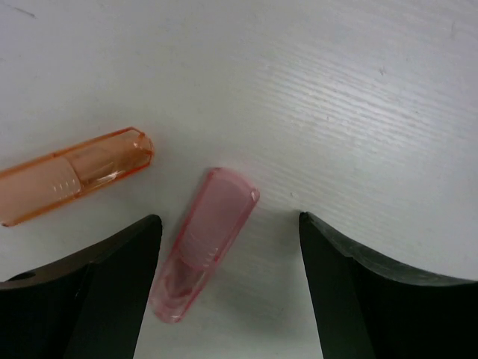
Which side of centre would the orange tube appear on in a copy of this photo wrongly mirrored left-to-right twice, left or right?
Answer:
left
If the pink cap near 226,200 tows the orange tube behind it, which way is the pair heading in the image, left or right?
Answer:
right
